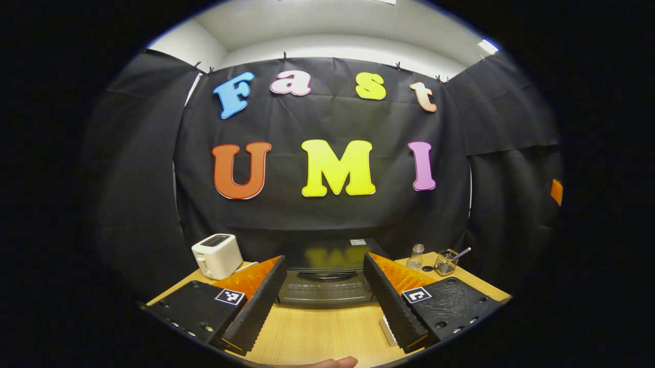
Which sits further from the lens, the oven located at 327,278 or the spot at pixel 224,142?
the spot at pixel 224,142
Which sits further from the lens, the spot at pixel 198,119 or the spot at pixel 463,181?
the spot at pixel 463,181
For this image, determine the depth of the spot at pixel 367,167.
29.2 inches
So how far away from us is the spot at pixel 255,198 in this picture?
26.7 inches
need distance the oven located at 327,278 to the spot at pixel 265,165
23.3 inches
